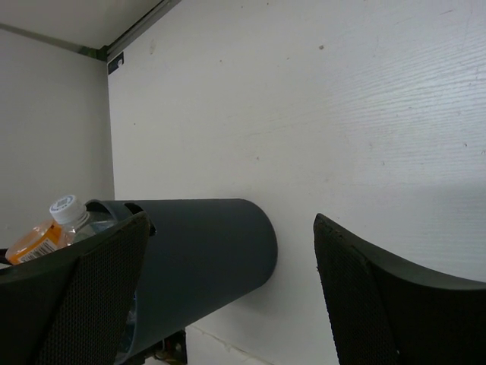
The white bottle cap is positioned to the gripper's left.
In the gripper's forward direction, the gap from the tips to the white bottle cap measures 3.8 in.
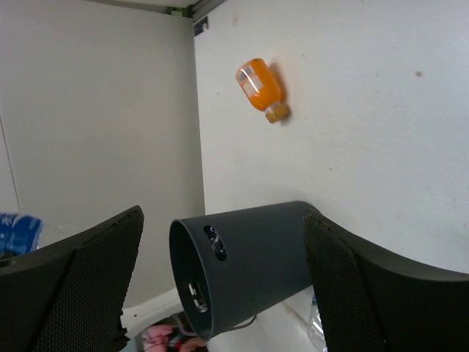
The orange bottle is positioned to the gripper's right.
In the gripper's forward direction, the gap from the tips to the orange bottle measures 15.5 in.
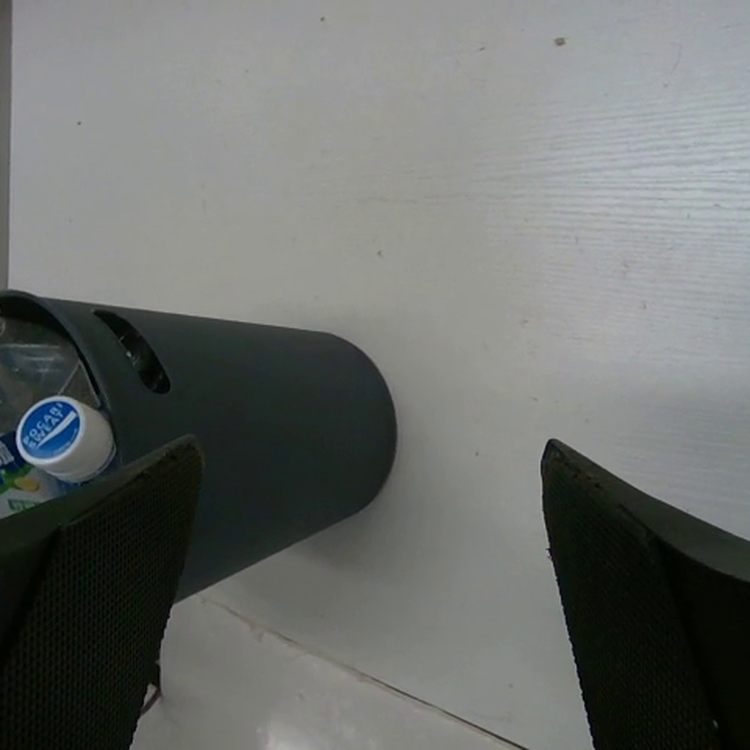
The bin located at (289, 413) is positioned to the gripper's left.
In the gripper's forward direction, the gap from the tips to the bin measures 5.3 in.
